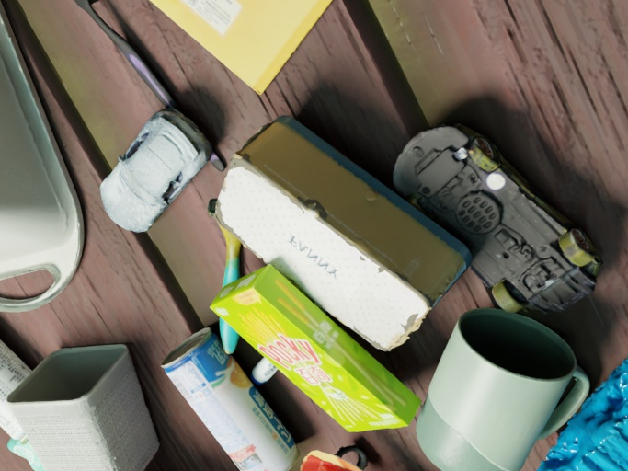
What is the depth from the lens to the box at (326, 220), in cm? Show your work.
Opposite edges: (232, 155), (432, 306)
True size across the view ≈ 17.4 cm
Apparent size = √((432 - 232)² + (306 - 155)²) = 251 px
Focal length ≈ 840 px
Distance = focal length · true size / apparent size = 840 · 17.4 / 251 = 58.2 cm
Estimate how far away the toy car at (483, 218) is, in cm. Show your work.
Opposite edges: (411, 139), (575, 303)
True size across the view ≈ 15.5 cm
Apparent size = √((575 - 411)² + (303 - 139)²) = 232 px
Distance = focal length · true size / apparent size = 840 · 15.5 / 232 = 56.1 cm
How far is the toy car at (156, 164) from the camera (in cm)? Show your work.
Opposite edges: (194, 123), (109, 218)
True size across the view ≈ 9.9 cm
Apparent size = √((194 - 109)² + (218 - 123)²) = 127 px
Distance = focal length · true size / apparent size = 840 · 9.9 / 127 = 65.5 cm
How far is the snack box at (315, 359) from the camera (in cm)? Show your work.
Opposite edges: (236, 282), (396, 428)
True size across the view ≈ 16.4 cm
Apparent size = √((396 - 236)² + (428 - 282)²) = 217 px
Distance = focal length · true size / apparent size = 840 · 16.4 / 217 = 63.5 cm
